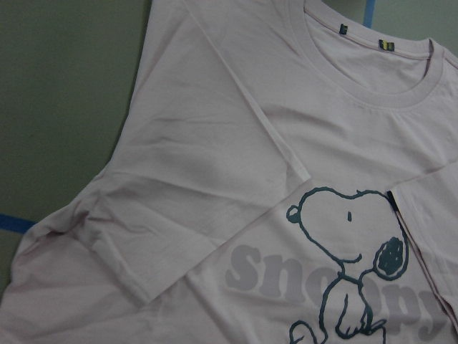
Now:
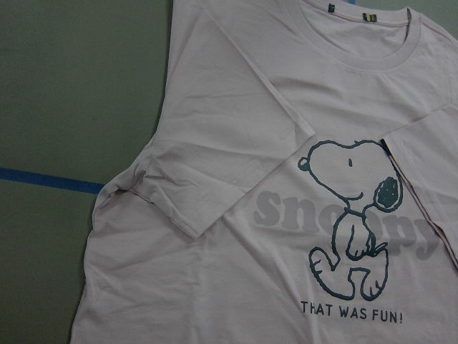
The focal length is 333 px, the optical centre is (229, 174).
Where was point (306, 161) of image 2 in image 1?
[297, 211]
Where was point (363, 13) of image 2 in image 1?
[380, 40]
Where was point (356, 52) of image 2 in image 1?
[366, 84]
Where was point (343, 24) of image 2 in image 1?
[355, 50]
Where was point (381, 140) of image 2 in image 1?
[388, 192]
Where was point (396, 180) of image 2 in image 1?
[401, 242]
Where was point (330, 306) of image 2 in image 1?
out of view
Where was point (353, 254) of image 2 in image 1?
[344, 331]
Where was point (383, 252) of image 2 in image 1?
[380, 330]
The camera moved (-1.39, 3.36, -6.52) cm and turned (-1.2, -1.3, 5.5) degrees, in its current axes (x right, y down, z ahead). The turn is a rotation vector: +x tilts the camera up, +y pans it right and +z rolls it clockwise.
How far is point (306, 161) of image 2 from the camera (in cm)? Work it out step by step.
Match in image 1: (297, 211)
Lens distortion: small
With the camera's turn undone = (297, 211) rotated by (1.2, 1.3, -5.5) degrees = (308, 197)
Shift in y = 197 - 161 = 36 px
Pixels from centre = 197 - 174 = 23 px
Depth = (focal length × move down - pixels from centre × move ahead) / shift = (333 × 3.36 - 23 × (-6.52)) / 36 = (1118.88 - (-149.96)) / 36 = 1268.84 / 36 = 35.2 cm
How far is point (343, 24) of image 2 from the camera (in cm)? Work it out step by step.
Match in image 1: (355, 50)
Lens distortion: small
With the camera's turn undone = (355, 50) rotated by (1.2, 1.3, -5.5) degrees = (352, 29)
Shift in x = 352 - 343 = 9 px, too small to triangulate
Estimated depth ≈ 40.8 cm
